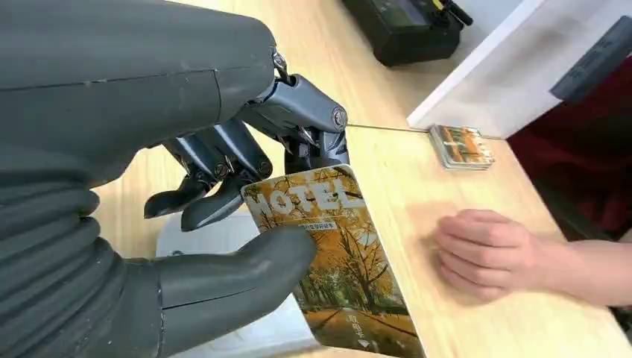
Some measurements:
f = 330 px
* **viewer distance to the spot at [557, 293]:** 0.294 meters
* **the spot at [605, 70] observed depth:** 0.248 meters
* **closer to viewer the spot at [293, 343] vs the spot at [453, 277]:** the spot at [293, 343]
